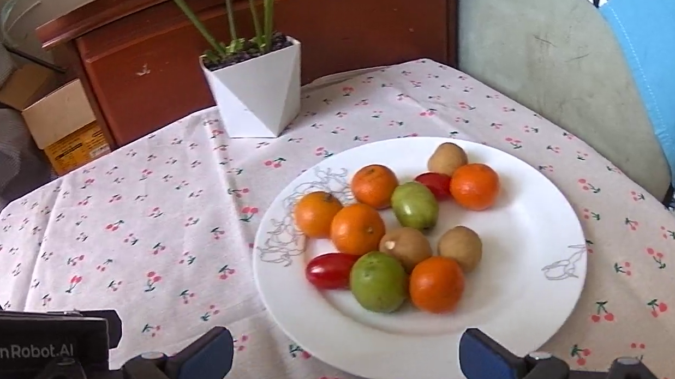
Input: Is the green fruit at 380,281's width under 10 millimeters?
Output: no
Input: Out of the green fruit at 380,281 and the white angular planter at 256,94, which one is the farther away?
Output: white angular planter
Input: How far does the camera sit from the kiwi at 459,244 in millimeters?
Output: 215
